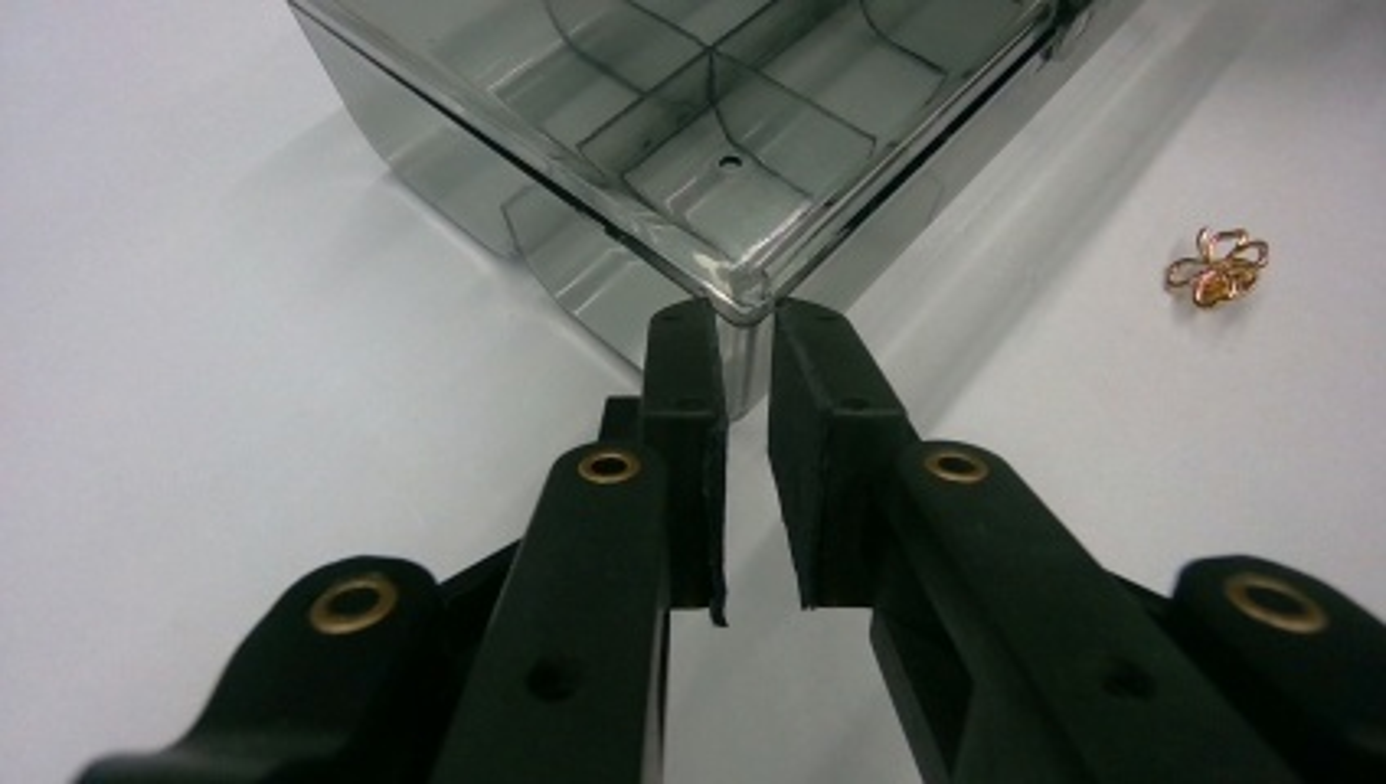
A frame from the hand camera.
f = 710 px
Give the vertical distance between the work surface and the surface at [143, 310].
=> Its height is 0.0 cm.
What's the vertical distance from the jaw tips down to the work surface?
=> The tips are 3.7 cm up.
